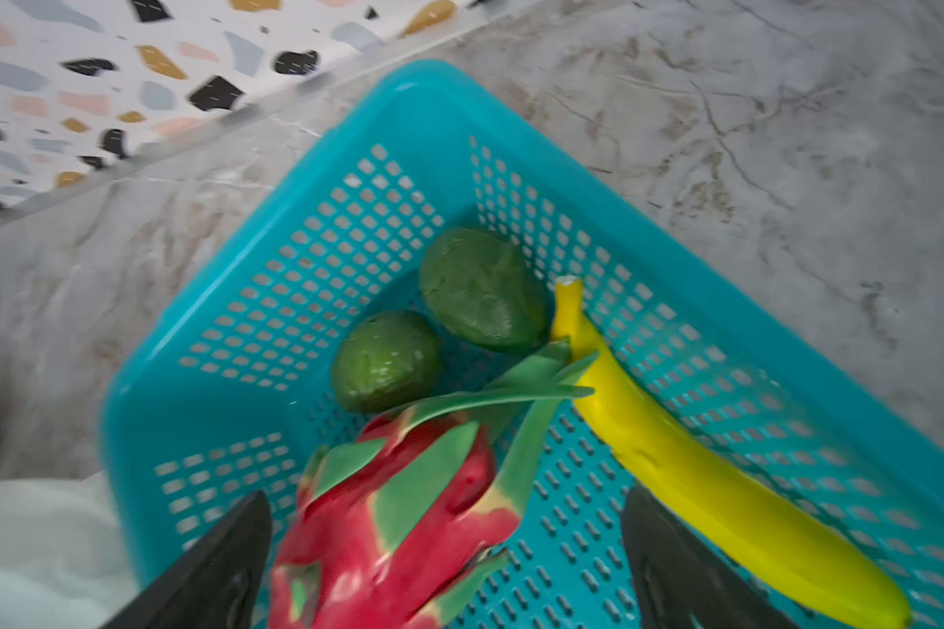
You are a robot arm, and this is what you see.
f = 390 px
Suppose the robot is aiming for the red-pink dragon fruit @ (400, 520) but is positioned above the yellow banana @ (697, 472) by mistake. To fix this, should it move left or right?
Left
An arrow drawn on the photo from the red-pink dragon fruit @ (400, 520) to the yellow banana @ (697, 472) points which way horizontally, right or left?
Right
